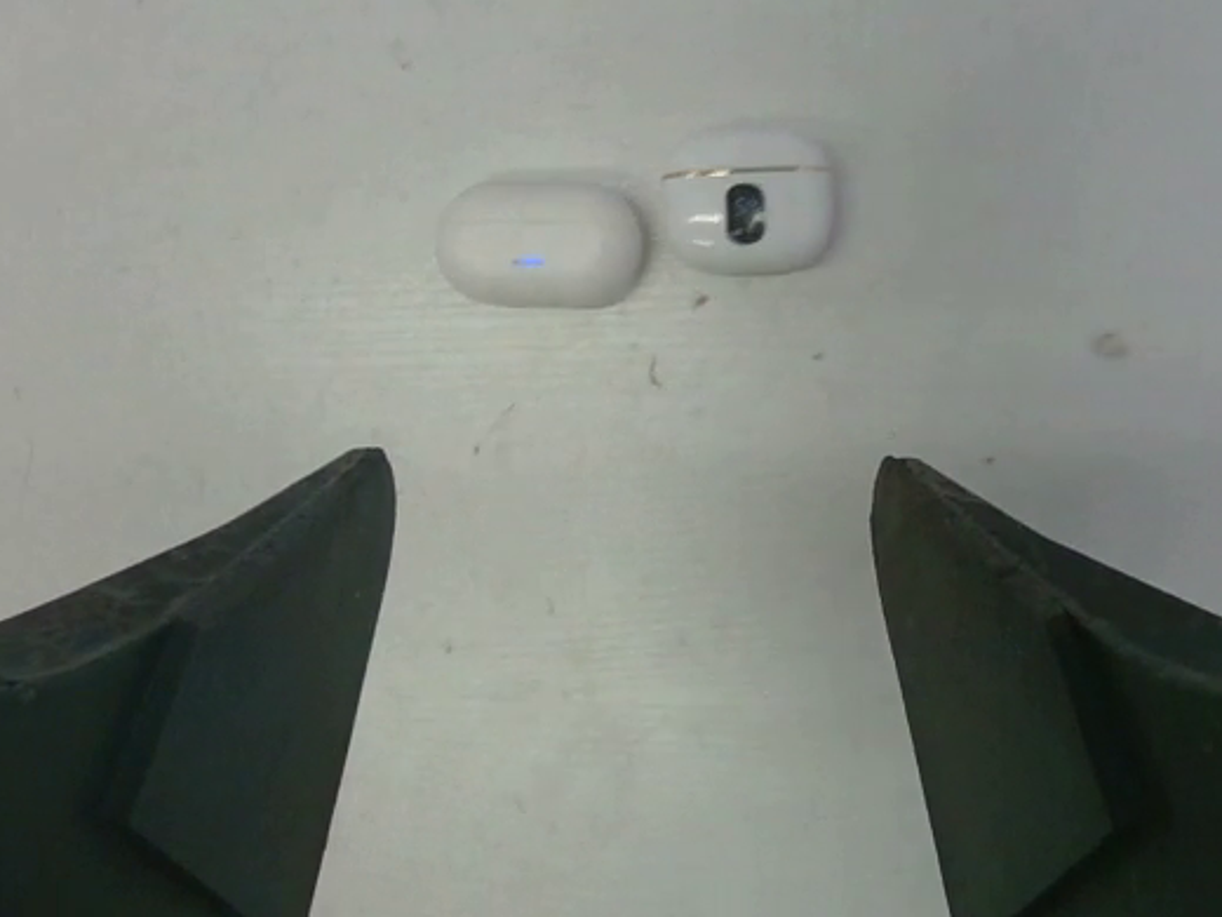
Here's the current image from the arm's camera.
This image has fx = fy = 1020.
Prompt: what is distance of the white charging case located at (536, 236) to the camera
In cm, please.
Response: around 33.9 cm

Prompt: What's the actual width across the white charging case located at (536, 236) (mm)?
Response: around 41 mm

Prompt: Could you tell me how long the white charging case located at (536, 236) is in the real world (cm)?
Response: around 6.9 cm

